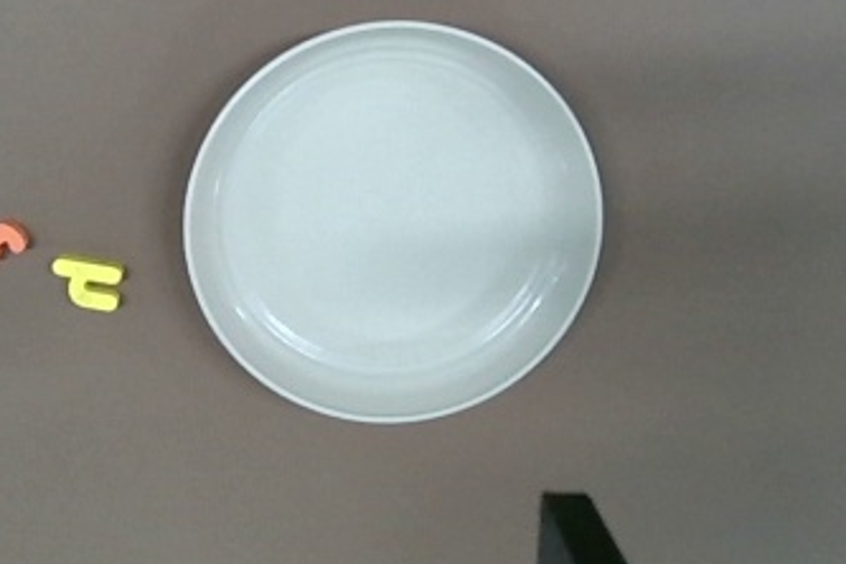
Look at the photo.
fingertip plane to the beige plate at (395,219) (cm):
31.8
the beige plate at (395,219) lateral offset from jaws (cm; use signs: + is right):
+4.7
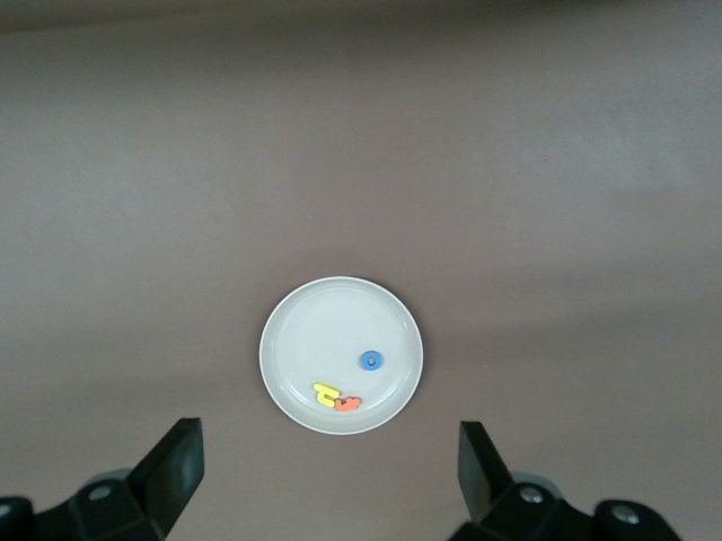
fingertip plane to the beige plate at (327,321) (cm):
37.5
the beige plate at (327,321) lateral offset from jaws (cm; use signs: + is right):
-3.0
